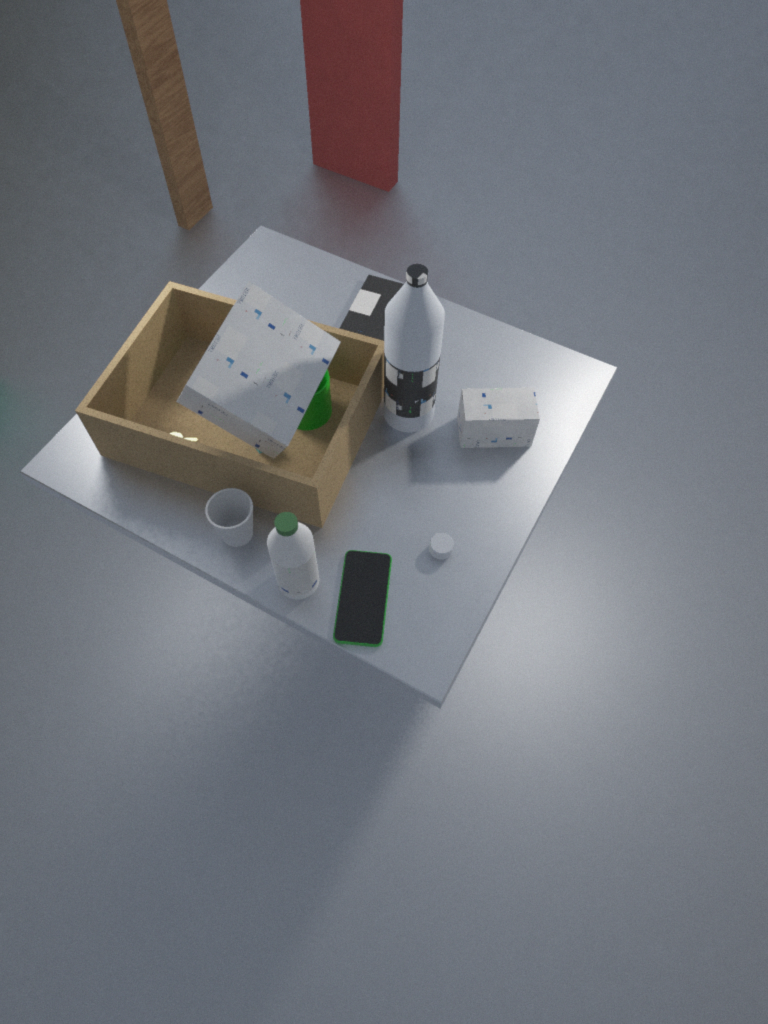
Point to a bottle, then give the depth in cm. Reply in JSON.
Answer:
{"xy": [412, 353], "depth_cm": 108.1}

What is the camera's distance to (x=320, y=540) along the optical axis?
44.99 inches

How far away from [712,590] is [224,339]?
4.837 ft

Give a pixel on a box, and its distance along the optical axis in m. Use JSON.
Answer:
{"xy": [497, 417], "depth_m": 1.173}

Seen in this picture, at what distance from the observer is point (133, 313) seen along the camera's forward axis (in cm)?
241.4

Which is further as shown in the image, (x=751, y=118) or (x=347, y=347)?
(x=751, y=118)

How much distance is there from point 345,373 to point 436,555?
379 mm

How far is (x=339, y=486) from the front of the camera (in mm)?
1179

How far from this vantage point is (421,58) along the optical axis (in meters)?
3.206

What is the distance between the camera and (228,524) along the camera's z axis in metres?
1.151

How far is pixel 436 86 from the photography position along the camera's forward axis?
3.098m

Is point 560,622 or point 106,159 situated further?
point 106,159

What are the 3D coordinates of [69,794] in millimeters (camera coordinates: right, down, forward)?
(-714, 641, 1657)

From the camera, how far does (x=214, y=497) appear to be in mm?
1093

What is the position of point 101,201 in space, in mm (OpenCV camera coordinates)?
(-1044, -1148, 2699)

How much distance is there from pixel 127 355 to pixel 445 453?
0.544 m

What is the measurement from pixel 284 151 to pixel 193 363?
6.303ft

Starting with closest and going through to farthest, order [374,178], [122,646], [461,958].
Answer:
[461,958]
[122,646]
[374,178]

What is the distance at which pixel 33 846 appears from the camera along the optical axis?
160.3cm
